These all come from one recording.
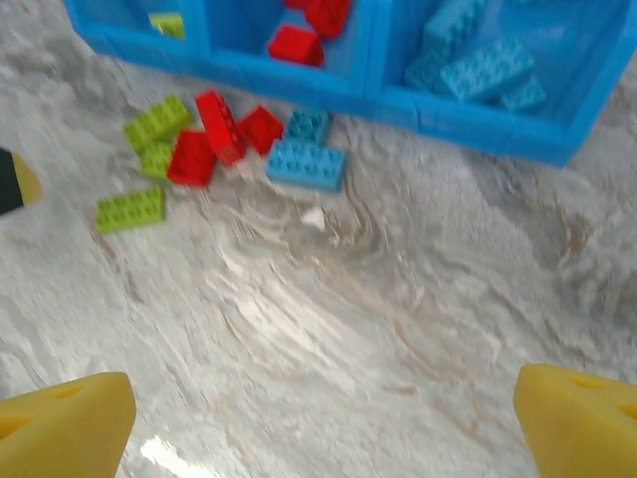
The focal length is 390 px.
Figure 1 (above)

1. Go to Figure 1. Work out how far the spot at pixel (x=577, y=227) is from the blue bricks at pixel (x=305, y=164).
approximately 21.4 centimetres
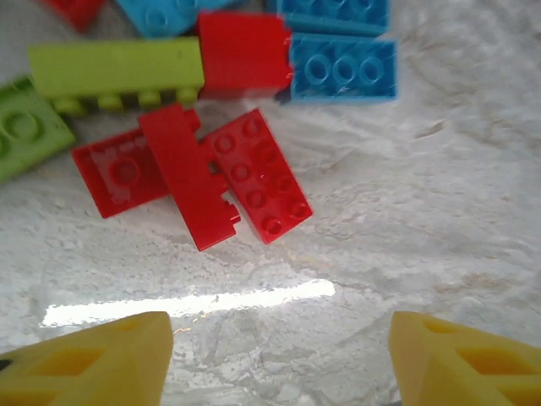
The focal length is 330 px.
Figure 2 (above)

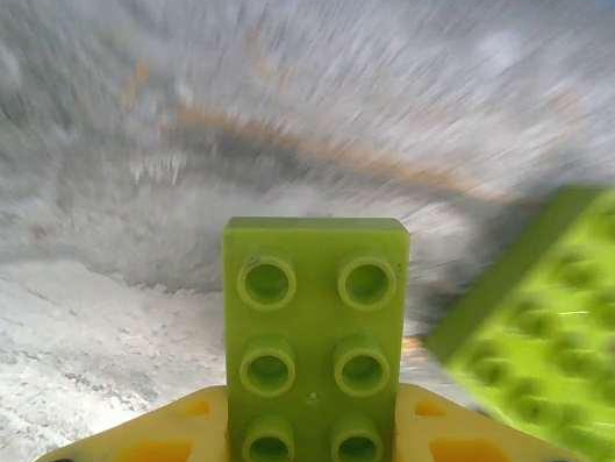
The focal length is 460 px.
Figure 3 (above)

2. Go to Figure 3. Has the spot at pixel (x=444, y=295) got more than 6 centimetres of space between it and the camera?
yes
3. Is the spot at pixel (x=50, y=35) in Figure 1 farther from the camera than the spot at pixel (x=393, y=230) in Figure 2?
yes
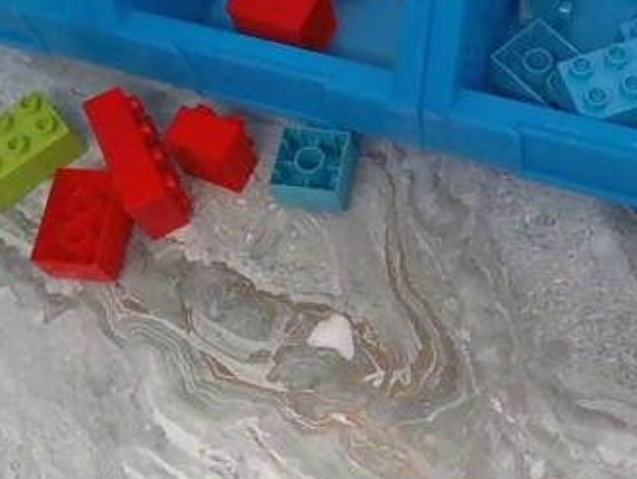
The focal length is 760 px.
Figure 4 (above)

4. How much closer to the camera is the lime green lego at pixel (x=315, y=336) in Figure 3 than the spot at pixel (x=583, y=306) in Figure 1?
19.3 centimetres
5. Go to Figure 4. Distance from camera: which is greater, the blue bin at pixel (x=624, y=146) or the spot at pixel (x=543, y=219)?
the spot at pixel (x=543, y=219)
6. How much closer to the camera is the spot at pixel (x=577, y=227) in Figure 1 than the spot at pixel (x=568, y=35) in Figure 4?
8.4 centimetres
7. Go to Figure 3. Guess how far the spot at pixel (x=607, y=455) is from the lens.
approximately 12.4 centimetres
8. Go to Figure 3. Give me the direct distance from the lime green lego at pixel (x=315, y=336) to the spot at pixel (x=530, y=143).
approximately 9.1 centimetres
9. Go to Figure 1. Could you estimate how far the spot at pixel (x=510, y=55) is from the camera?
approximately 29.2 centimetres
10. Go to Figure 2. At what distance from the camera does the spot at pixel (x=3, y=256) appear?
approximately 15.3 centimetres
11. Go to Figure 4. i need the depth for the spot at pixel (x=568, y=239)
approximately 33.4 centimetres
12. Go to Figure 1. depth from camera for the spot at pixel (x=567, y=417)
approximately 7.6 centimetres
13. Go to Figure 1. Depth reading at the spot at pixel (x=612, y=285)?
approximately 27.2 centimetres
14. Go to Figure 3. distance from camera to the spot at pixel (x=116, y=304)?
approximately 12.0 centimetres
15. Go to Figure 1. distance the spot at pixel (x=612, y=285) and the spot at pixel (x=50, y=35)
approximately 63.4 centimetres
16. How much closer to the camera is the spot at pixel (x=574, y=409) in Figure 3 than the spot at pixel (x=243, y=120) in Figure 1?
22.4 centimetres
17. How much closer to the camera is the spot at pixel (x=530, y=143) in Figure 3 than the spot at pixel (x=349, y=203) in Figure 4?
23.2 centimetres
